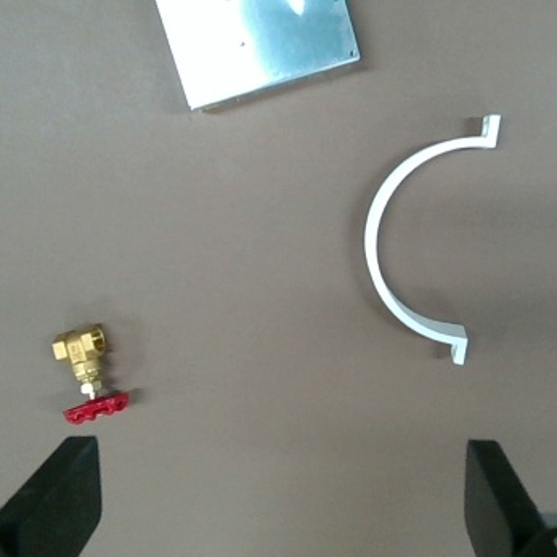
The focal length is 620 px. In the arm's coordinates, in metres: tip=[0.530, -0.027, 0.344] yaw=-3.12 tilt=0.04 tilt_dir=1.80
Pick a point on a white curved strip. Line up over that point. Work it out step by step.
White curved strip: pixel (450, 334)
Going straight down, the gripper lands at: (305, 258)
Error right in the image ≈ 0.116 m
Error up in the image ≈ -0.061 m
Image right, in the arm's axes = (cos(yaw), sin(yaw)) = (cos(-3.12), sin(-3.12)) = (-1.000, -0.022)
Image up, in the arm's axes = (-sin(yaw), cos(yaw)) = (0.022, -1.000)
Move = error right · image right + error up · image up = 0.116 · (-1.000, -0.022) + (-0.061) · (0.022, -1.000) = (-0.117, 0.058) m
Target = tip + move = (0.530, -0.027) + (-0.117, 0.058) = (0.413, 0.031) m
Distance to move = √((-0.117)² + 0.058²) = 0.131 m
Lined up already (within 0.02 m)? 0.131 ≥ 0.02, so no
